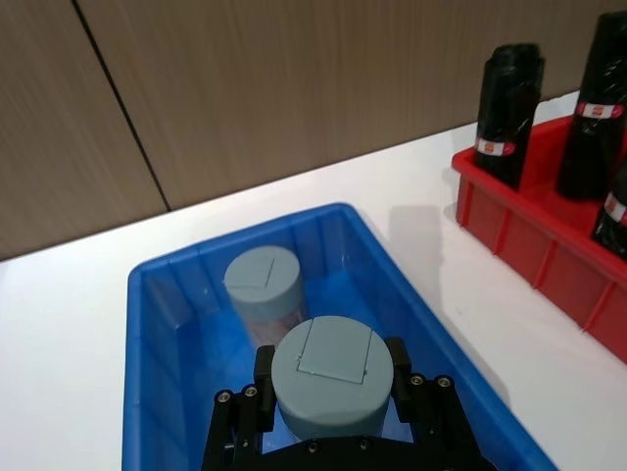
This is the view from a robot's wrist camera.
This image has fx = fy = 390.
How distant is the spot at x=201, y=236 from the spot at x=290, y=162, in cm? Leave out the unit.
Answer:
14.9
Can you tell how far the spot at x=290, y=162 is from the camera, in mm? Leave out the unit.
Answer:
493
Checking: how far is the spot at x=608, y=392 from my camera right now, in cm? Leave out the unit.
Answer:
24.5
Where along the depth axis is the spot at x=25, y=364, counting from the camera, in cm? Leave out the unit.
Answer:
31.8
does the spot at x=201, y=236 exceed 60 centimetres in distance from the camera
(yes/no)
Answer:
No
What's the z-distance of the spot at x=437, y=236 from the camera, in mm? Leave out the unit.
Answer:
381
